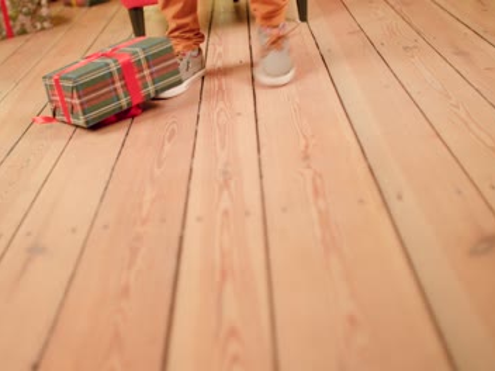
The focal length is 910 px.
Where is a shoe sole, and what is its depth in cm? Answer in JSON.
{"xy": [180, 87], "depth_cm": 201.6}
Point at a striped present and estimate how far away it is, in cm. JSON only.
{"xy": [111, 80], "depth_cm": 188.8}
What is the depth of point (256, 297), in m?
1.373
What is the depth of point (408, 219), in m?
1.469
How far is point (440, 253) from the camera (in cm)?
140.0
